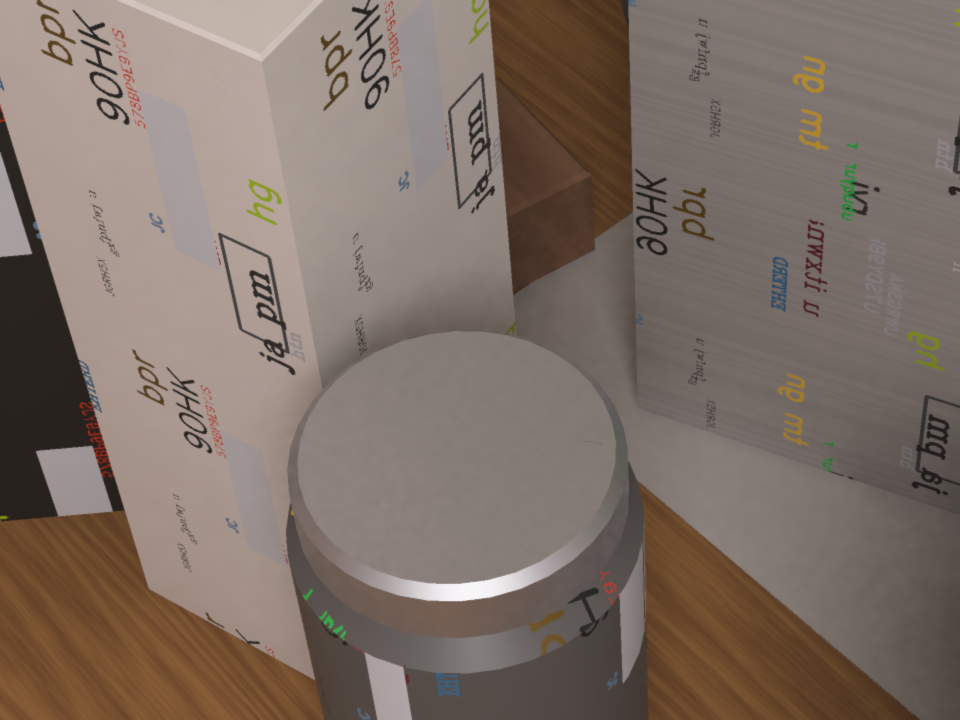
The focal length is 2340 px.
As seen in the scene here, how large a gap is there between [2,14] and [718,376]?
218 millimetres

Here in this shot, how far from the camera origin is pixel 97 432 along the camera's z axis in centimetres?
56.4

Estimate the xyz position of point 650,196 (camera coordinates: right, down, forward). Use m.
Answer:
(0.039, -0.037, 0.535)

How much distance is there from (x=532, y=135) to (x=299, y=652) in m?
0.158

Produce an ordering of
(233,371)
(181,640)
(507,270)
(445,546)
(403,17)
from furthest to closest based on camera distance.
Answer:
1. (181,640)
2. (507,270)
3. (233,371)
4. (403,17)
5. (445,546)

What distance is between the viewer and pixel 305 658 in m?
0.546

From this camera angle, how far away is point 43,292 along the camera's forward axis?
52.5 centimetres

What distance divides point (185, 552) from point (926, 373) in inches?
6.93

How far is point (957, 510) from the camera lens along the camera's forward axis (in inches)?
22.38

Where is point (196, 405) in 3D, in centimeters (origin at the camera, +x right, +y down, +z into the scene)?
(-5.9, 0.9, 48.8)

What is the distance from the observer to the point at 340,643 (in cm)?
40.6

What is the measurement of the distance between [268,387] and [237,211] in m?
0.051

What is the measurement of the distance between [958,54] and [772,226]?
7.5 cm

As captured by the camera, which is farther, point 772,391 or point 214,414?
point 772,391

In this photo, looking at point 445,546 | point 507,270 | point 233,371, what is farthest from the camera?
point 507,270

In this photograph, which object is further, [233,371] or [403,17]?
[233,371]

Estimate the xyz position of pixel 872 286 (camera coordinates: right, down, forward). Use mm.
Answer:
(88, -16, 523)

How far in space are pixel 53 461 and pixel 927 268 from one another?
21.5 centimetres

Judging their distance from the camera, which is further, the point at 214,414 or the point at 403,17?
the point at 214,414

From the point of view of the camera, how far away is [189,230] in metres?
0.439

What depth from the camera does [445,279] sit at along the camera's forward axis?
479 mm

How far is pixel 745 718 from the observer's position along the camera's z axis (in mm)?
538

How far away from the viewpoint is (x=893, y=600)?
556 mm
